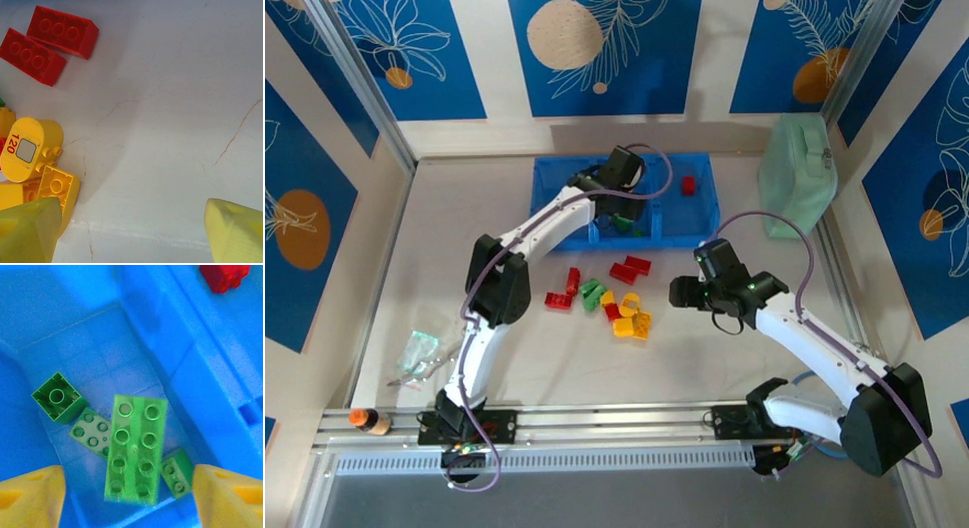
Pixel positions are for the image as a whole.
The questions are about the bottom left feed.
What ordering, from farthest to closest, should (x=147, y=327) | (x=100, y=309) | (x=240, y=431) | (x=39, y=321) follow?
(x=100, y=309) > (x=39, y=321) > (x=147, y=327) > (x=240, y=431)

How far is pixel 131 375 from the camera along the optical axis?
8.92 inches

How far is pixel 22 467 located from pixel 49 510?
82 millimetres

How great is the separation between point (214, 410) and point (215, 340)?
4.2cm

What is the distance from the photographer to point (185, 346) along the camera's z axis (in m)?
0.132

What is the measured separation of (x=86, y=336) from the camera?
235 mm

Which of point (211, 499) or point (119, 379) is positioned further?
point (119, 379)

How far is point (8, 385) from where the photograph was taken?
183 mm

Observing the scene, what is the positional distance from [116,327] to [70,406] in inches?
4.27

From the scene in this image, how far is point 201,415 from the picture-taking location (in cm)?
15.5

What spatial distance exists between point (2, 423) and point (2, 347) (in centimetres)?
9.3

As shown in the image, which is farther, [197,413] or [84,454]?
[84,454]

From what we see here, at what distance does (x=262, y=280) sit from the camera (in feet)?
0.772

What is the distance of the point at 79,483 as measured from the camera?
0.206 metres

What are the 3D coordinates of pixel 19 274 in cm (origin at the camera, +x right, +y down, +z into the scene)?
(-8.2, -9.0, 15.4)

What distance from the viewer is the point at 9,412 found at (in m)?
0.165

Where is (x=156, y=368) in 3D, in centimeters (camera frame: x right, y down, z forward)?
(2.5, -2.7, 21.4)
